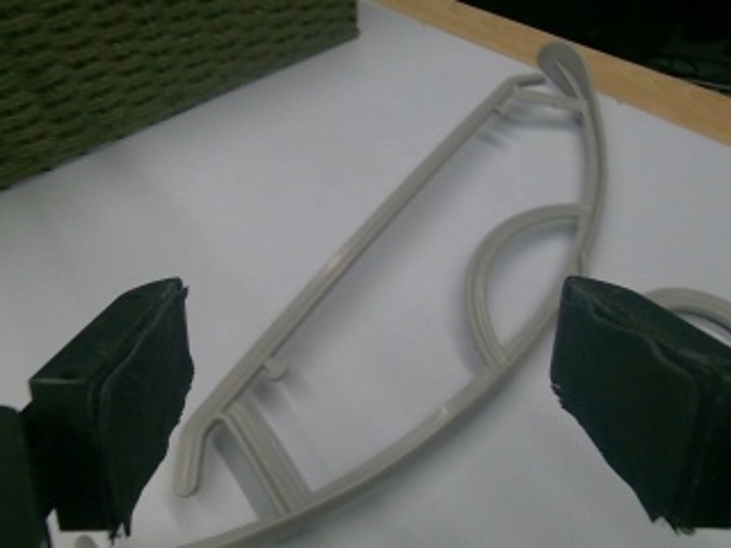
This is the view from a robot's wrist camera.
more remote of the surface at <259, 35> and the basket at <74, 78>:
The surface at <259, 35>
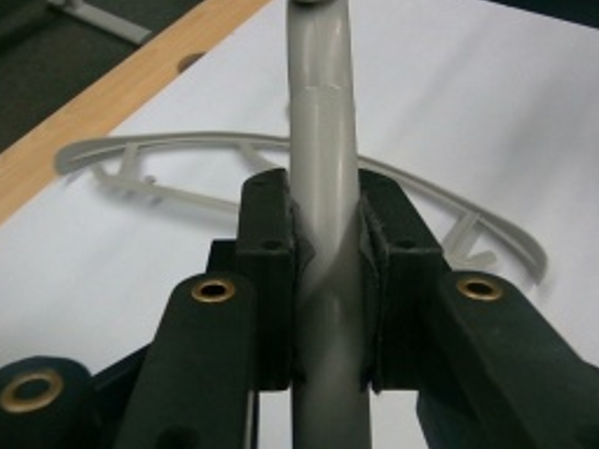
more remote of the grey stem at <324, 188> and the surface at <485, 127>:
The surface at <485, 127>
